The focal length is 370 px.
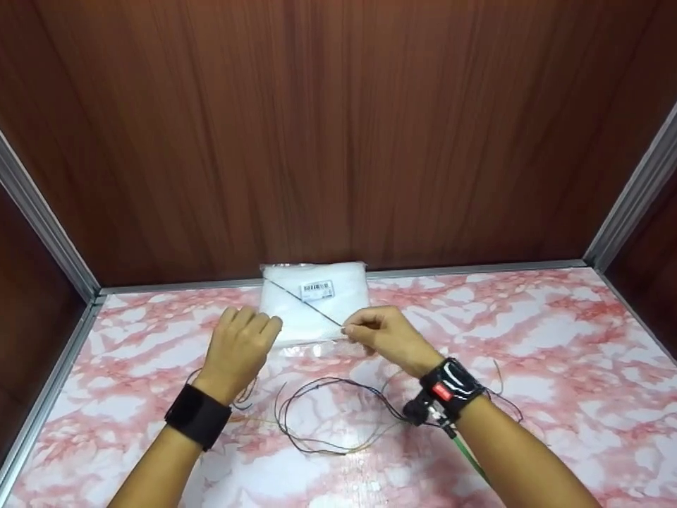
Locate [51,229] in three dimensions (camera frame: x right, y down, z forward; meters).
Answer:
(-0.600, -0.052, 0.709)

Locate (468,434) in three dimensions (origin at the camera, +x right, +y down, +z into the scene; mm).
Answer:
(151, 212, 458)

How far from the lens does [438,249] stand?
0.884 metres

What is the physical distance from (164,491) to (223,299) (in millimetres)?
454

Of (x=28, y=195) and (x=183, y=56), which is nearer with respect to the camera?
(x=183, y=56)

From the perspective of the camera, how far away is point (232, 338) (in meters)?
0.486

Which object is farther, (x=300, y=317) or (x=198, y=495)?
(x=300, y=317)

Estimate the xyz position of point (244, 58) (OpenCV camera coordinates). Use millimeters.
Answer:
(-149, -308, 576)

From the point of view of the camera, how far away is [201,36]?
0.546 meters

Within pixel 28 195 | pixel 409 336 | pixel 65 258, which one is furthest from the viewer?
pixel 65 258

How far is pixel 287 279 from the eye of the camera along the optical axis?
2.666 ft

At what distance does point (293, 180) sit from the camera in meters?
0.733

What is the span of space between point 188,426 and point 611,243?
92.1 cm

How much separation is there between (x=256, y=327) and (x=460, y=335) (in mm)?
428

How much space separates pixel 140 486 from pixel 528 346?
2.201 feet

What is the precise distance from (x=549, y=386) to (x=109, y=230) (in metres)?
0.900

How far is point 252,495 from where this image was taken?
0.533 meters

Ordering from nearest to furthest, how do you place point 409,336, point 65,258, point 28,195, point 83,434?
point 409,336, point 83,434, point 28,195, point 65,258

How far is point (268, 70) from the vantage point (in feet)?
1.946

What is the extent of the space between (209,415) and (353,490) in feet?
0.828

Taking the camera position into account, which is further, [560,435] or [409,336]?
[560,435]

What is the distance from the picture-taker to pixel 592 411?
647mm

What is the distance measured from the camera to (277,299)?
30.49 inches
